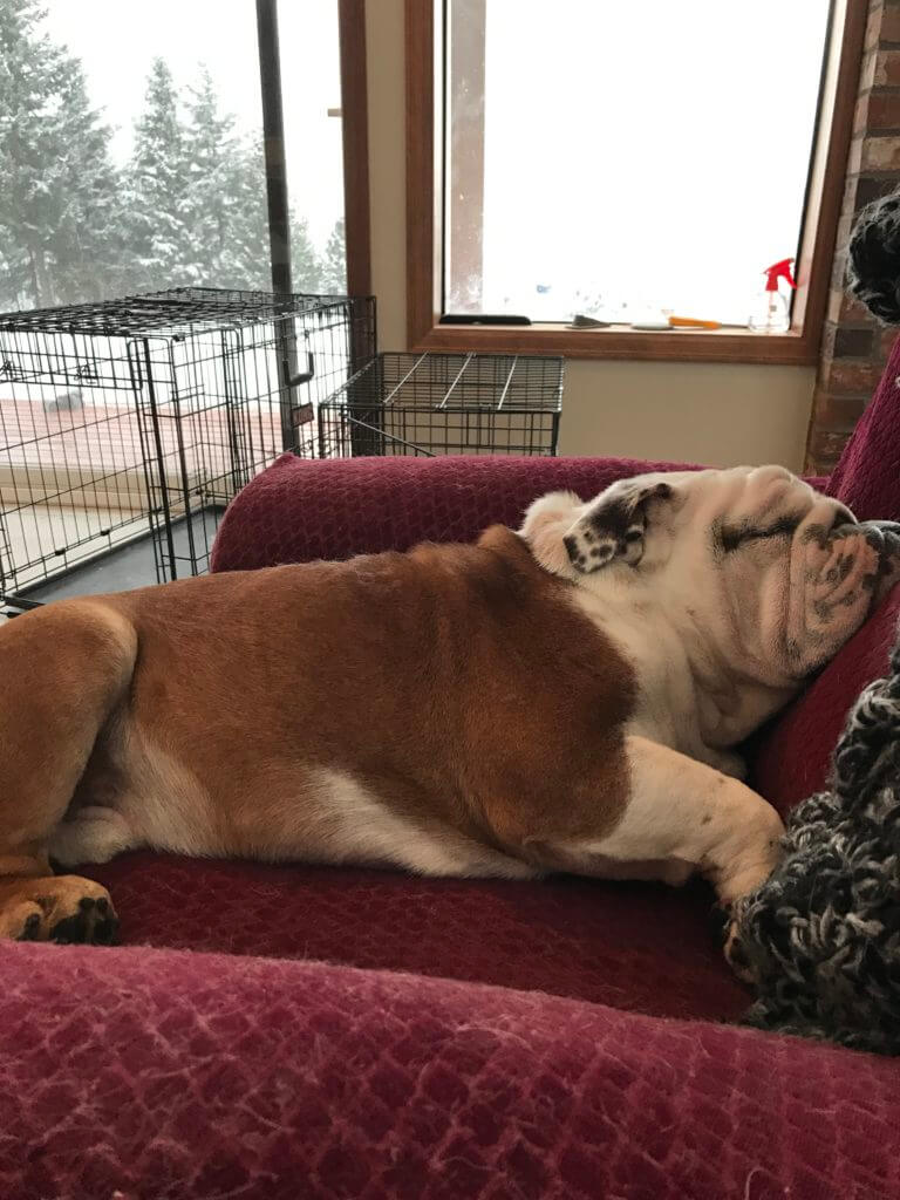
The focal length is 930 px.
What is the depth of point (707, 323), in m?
3.168
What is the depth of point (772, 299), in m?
3.197
